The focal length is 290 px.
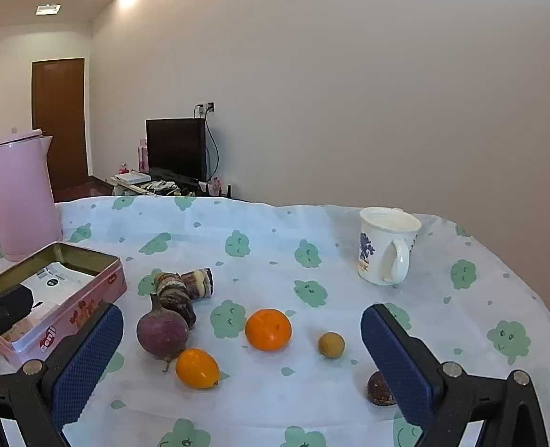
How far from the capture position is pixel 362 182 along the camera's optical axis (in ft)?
4.529

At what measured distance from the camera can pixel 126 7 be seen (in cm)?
231.6

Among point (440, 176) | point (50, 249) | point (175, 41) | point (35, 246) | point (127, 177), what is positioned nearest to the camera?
point (50, 249)

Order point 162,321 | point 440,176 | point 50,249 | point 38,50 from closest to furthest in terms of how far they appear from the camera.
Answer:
point 162,321, point 50,249, point 440,176, point 38,50

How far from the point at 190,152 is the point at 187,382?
1894 mm

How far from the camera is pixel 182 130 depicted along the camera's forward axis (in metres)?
1.918

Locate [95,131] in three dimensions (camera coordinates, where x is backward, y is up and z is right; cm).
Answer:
(-338.2, 132.9, -252.1)

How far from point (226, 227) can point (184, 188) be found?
156.3 centimetres

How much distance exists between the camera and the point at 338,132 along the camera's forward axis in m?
1.385

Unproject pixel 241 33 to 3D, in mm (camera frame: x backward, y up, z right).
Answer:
(-1562, 1221, -184)

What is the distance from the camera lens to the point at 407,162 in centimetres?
121.3

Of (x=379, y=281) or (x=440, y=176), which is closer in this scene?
(x=379, y=281)

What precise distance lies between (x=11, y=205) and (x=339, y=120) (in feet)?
4.516

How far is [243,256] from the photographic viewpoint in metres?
0.472

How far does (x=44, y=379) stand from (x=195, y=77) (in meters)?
2.234

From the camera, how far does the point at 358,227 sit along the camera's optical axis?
1.696 feet

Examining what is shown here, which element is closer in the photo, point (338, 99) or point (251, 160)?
point (338, 99)

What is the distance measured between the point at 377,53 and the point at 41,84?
14.200 ft

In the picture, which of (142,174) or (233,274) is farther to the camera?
(142,174)

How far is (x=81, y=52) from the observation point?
309.5 cm

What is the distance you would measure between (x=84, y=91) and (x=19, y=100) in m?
1.070

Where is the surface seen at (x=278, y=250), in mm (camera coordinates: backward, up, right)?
(-496, -46, 7)

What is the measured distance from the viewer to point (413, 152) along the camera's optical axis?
118.5cm
